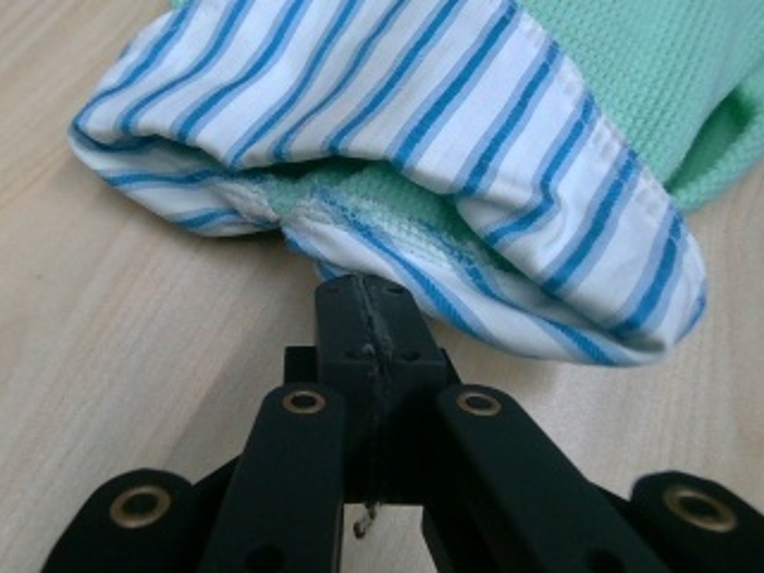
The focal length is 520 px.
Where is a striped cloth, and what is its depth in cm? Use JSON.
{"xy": [387, 127], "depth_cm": 11.1}
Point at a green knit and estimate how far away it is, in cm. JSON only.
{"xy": [679, 60], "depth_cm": 13.0}
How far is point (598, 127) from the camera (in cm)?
11.1
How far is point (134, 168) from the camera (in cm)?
13.2
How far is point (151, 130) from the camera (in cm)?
12.3
